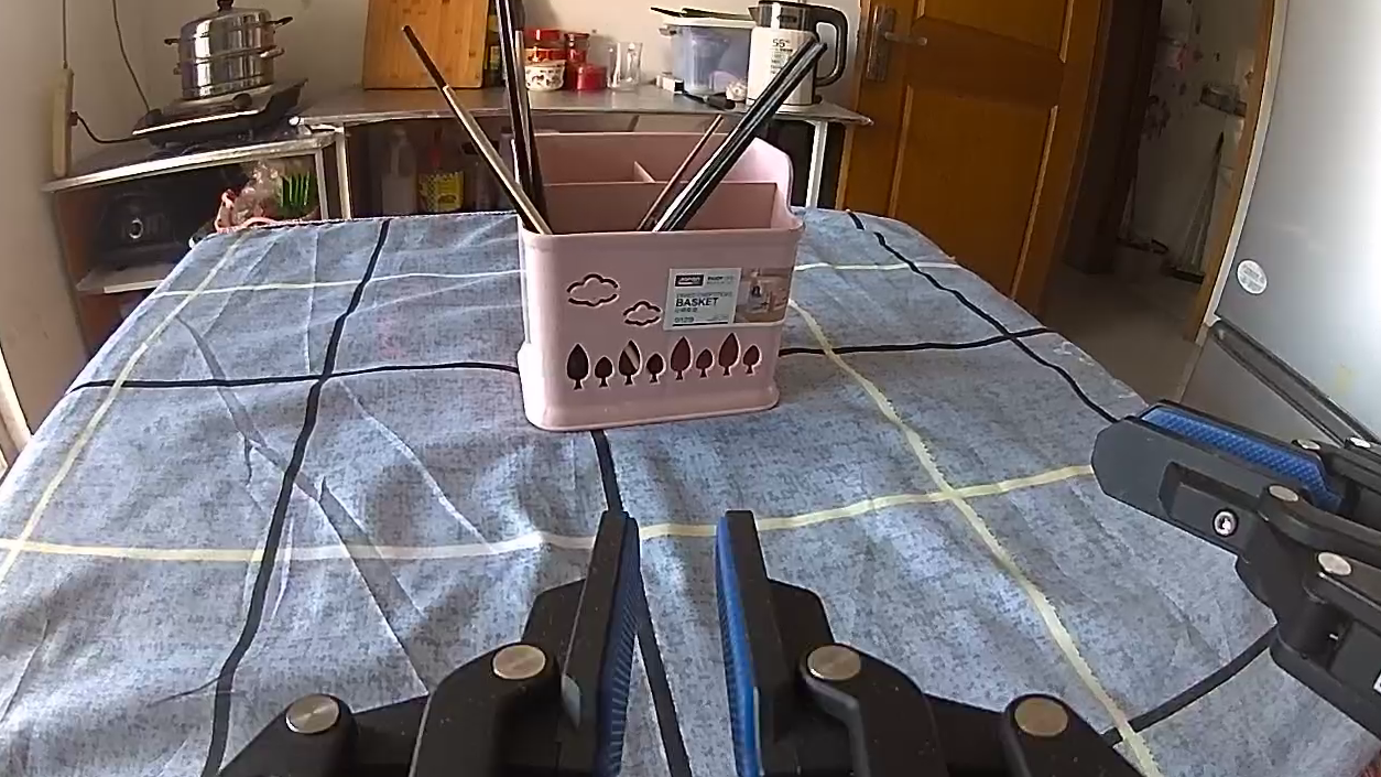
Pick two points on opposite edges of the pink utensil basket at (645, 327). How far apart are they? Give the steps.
Real size: about 17.3 cm
Opposite edges: (657, 421), (663, 132)
Size in pixels = sqrt((663 - 657)^2 + (421 - 132)^2) = 289 px
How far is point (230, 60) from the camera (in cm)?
110.8
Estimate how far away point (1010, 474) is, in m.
0.343
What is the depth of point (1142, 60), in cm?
250.4
